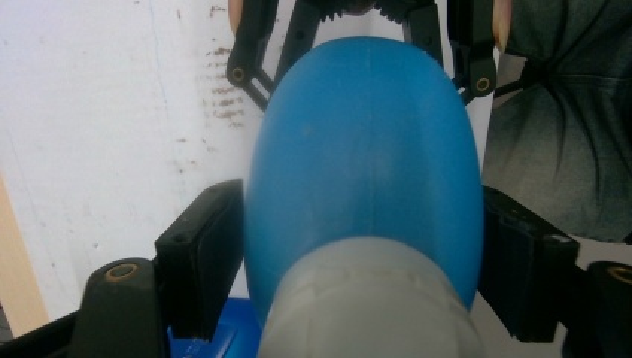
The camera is 11.9 in above the table.
